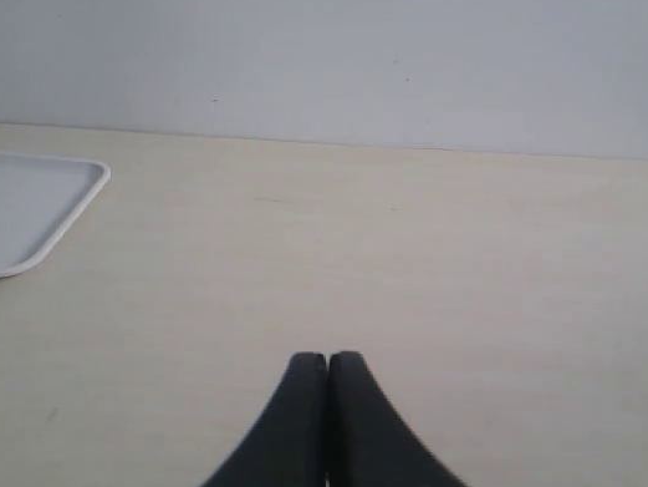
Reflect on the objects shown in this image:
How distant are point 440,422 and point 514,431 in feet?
0.14

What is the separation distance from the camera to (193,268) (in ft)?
1.57

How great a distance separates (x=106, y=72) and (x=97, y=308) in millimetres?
325

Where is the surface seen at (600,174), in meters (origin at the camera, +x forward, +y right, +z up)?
(0.659, 0.295, 0.073)

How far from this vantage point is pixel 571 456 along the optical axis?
35.3 cm

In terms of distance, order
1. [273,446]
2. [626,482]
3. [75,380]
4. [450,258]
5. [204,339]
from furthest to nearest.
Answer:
[450,258], [204,339], [75,380], [626,482], [273,446]

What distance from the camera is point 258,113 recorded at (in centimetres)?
67.4

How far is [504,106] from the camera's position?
65.9cm

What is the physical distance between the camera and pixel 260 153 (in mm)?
659

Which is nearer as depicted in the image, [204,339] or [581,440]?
[581,440]

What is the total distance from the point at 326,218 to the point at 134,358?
221 millimetres

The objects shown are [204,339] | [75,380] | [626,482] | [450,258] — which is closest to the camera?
[626,482]

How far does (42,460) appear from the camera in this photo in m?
0.33

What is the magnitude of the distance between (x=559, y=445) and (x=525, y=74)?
1.350 feet

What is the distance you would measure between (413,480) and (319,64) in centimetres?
60.4

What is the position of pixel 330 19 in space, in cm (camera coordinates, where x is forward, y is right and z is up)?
(61.2, 0.6, 22.5)

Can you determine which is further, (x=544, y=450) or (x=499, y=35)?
(x=499, y=35)

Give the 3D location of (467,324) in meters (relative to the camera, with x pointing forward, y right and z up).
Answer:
(0.441, 0.102, -0.058)

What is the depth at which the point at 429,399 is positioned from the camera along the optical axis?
38.1cm

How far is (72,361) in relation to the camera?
1.287 ft

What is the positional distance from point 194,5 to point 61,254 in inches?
11.28

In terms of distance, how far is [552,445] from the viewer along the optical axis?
358mm

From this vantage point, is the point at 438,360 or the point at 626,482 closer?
the point at 626,482
